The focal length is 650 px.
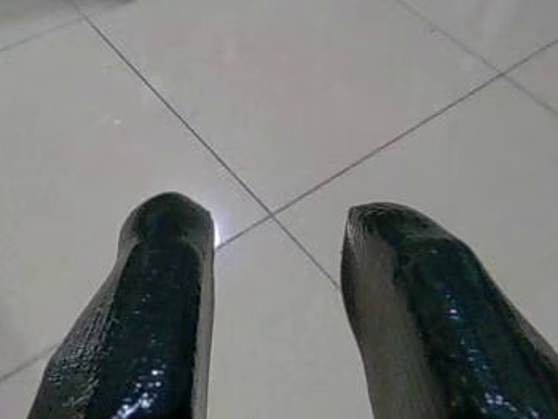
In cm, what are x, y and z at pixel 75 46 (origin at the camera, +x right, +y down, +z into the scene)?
(-33.7, -27.0, 104.1)

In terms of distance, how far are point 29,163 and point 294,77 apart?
0.435 m

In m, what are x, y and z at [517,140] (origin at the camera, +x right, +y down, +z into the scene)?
(0.361, -0.106, 1.013)

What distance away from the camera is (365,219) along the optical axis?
3.74 inches

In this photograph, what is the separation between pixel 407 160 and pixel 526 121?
218 mm

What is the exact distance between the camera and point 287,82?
1.042 meters

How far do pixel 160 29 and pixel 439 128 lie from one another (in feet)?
1.610

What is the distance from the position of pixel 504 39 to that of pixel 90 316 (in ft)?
3.948

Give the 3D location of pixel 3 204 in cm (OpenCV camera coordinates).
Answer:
(-37.7, -0.6, 86.3)

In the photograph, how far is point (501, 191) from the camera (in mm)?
954

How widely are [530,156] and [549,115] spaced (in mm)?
103

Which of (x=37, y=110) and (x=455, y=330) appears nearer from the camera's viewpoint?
(x=455, y=330)

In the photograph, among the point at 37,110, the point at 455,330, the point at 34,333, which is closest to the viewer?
the point at 455,330

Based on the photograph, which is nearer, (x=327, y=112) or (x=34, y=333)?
(x=34, y=333)

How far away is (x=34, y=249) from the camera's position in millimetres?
834

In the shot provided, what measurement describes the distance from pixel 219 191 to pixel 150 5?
0.424 m

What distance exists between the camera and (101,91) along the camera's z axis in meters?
0.992

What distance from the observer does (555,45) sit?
1158mm

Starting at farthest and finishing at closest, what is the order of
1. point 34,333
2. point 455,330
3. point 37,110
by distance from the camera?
point 37,110 → point 34,333 → point 455,330

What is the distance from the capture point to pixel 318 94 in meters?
1.032

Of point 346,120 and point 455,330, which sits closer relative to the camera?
point 455,330

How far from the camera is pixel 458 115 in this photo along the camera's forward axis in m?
1.033

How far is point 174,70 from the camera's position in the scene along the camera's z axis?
1.032 metres
